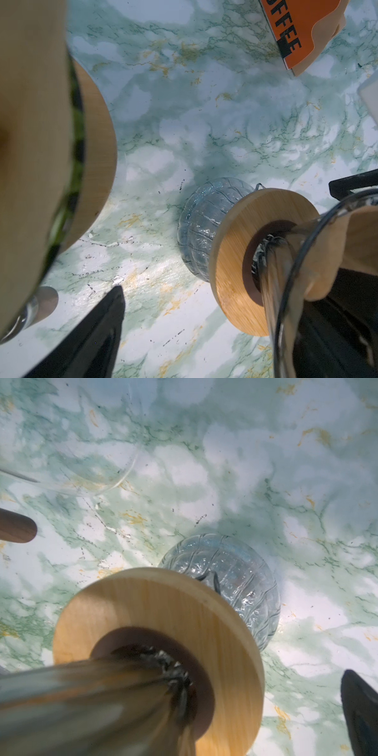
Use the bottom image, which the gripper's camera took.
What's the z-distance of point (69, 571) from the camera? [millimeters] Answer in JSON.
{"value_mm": 262}
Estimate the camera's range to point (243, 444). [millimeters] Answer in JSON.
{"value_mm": 153}
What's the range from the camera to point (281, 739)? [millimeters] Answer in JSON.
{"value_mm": 214}
